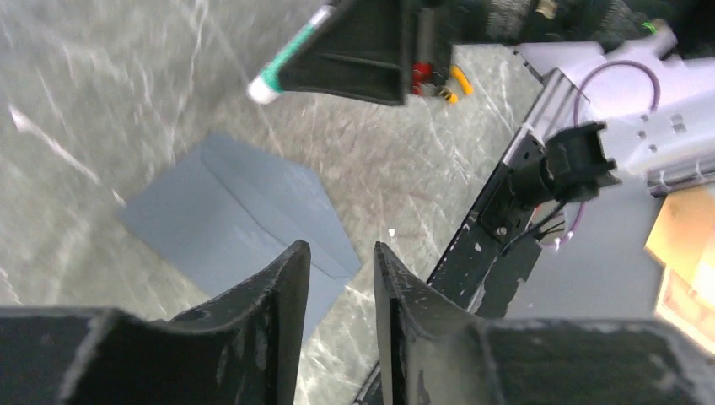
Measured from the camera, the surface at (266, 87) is 9.4 inches away.
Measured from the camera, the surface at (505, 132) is 22.8 inches away.
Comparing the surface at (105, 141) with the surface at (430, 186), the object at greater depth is the surface at (430, 186).
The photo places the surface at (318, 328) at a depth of 15.2 inches.
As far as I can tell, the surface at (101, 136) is 13.9 inches from the camera.
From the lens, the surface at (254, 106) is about 16.7 inches away.
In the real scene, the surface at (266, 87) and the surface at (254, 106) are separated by 7.8 inches, point to point.
